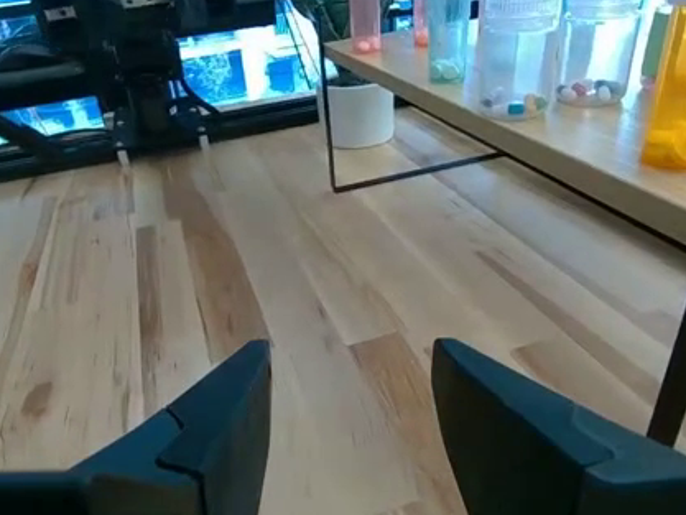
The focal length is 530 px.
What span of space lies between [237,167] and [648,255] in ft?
1.437

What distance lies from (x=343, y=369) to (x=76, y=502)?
305 millimetres

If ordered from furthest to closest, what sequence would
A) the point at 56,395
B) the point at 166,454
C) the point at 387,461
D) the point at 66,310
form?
the point at 66,310, the point at 56,395, the point at 387,461, the point at 166,454

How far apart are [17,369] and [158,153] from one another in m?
0.418

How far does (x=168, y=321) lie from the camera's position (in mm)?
384

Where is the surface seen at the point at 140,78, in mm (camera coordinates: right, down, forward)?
(-255, -225, 657)

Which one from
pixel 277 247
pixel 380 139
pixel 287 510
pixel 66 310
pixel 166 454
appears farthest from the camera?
pixel 380 139

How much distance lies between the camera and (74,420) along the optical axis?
0.999 ft

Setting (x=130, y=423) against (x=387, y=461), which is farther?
(x=130, y=423)

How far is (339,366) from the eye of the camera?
1.103 ft

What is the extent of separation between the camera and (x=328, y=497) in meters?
0.256

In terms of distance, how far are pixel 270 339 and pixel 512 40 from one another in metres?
0.230

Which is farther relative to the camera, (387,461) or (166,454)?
(387,461)

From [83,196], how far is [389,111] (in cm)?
37.9

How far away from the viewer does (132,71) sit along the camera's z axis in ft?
2.121

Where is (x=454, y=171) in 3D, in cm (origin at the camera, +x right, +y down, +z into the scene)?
(11.9, -9.2, 58.5)

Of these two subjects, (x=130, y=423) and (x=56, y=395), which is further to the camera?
(x=56, y=395)

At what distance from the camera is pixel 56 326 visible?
0.385m

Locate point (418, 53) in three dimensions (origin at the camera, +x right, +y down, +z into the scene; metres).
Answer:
(0.058, -0.159, 0.421)

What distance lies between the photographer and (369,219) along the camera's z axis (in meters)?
0.503

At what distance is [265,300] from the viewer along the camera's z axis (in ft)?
1.313

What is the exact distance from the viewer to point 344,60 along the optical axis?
44.2 centimetres

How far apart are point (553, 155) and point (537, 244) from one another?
0.233 metres
